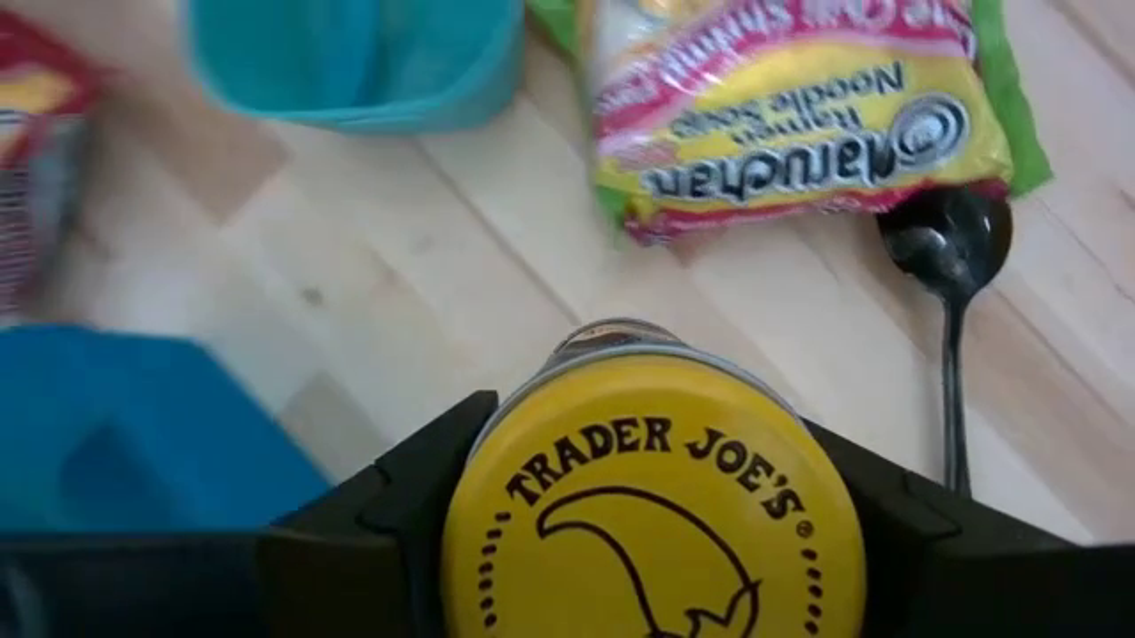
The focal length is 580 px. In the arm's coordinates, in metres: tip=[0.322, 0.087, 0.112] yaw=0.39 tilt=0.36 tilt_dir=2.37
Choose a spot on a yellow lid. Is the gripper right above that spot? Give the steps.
Yellow lid: pixel (651, 521)
Spot straight below the gripper: (624, 419)
Error right in the image ≈ 0.006 m
Error up in the image ≈ -0.002 m
Image right, in the arm's axes = (cos(yaw), sin(yaw)) = (cos(0.39), sin(0.39)) = (0.925, 0.380)
Image up, in the arm's axes = (-sin(yaw), cos(yaw)) = (-0.380, 0.925)
Move = error right × image right + error up × image up = 0.006 × (0.925, 0.380) + (-0.002) × (-0.380, 0.925) = (0.006, 0.000) m
Goal = tip + move = (0.322, 0.087) + (0.006, 0.000) = (0.328, 0.087) m
Distance to move = √(0.006² + 0.000²) = 0.006 m
Lined up (within 0.02 m)? 0.006 < 0.02, so yes
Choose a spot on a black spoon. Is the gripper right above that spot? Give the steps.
Black spoon: pixel (947, 231)
Spot straight below the gripper: (624, 419)
Error right in the image ≈ 0.107 m
Error up in the image ≈ 0.047 m
Image right, in the arm's axes = (cos(yaw), sin(yaw)) = (cos(0.39), sin(0.39)) = (0.925, 0.380)
Image up, in the arm's axes = (-sin(yaw), cos(yaw)) = (-0.380, 0.925)
Move = error right × image right + error up × image up = 0.107 × (0.925, 0.380) + 0.047 × (-0.380, 0.925) = (0.081, 0.084) m
Goal = tip + move = (0.322, 0.087) + (0.081, 0.084) = (0.403, 0.171) m
Distance to move = √(0.081² + 0.084²) = 0.117 m
Lined up (within 0.02 m)? 0.117 ≥ 0.02, so no
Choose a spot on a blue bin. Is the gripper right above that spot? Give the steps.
Blue bin: pixel (341, 64)
Spot straight below the gripper: (624, 419)
Error right in the image ≈ -0.117 m
Error up in the image ≈ 0.116 m
Image right, in the arm's axes = (cos(yaw), sin(yaw)) = (cos(0.39), sin(0.39)) = (0.925, 0.380)
Image up, in the arm's axes = (-sin(yaw), cos(yaw)) = (-0.380, 0.925)
Move = error right × image right + error up × image up = -0.117 × (0.925, 0.380) + 0.116 × (-0.380, 0.925) = (-0.152, 0.063) m
Goal = tip + move = (0.322, 0.087) + (-0.152, 0.063) = (0.170, 0.150) m
Distance to move = √((-0.152)² + 0.063²) = 0.165 m
Lined up (within 0.02 m)? 0.165 ≥ 0.02, so no
